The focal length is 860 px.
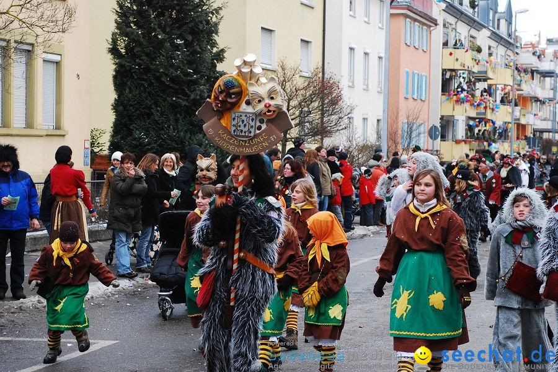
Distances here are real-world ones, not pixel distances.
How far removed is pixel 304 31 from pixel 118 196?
70.8 feet

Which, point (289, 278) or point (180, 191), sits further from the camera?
point (180, 191)

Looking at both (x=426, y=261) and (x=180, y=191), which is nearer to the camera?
(x=426, y=261)

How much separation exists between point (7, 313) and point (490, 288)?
230 inches

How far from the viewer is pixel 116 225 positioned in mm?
13062

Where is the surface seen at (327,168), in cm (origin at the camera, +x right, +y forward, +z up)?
(103, 1853, 37)

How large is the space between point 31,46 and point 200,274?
12.8 m

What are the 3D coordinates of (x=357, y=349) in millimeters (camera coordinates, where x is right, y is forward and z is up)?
(788, 8656, -1642)

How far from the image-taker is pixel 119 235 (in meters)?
13.1

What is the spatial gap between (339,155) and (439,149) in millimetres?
38357

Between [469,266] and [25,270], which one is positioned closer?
[469,266]

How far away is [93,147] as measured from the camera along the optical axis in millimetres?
24547

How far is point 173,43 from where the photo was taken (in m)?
19.4

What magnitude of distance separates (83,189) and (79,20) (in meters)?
8.90

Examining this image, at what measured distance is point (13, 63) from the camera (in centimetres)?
1684

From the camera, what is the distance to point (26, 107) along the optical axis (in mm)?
18781

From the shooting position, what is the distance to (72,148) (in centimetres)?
2022

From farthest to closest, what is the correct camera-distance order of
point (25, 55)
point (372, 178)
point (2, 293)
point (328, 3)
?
point (328, 3), point (372, 178), point (25, 55), point (2, 293)

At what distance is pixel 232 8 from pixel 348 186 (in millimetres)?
10574

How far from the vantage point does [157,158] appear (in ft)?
46.0

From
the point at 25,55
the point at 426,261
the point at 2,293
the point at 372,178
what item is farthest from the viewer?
the point at 372,178

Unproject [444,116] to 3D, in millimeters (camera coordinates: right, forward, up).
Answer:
(11418, 59531, 4777)

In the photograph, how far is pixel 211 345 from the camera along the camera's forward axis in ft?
21.2
